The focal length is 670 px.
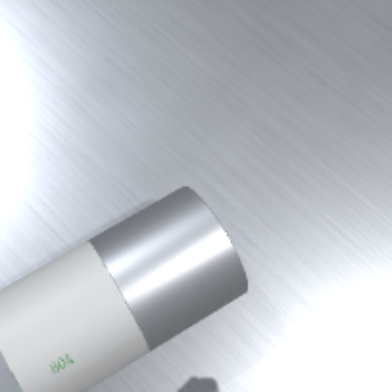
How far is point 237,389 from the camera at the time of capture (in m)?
0.19

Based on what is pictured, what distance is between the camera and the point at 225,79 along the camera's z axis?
0.22 metres

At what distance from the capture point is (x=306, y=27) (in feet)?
0.74

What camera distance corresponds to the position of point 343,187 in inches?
8.22

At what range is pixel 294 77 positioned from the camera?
21.9 cm

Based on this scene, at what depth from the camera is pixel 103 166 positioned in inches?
8.08

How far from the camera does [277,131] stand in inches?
8.38
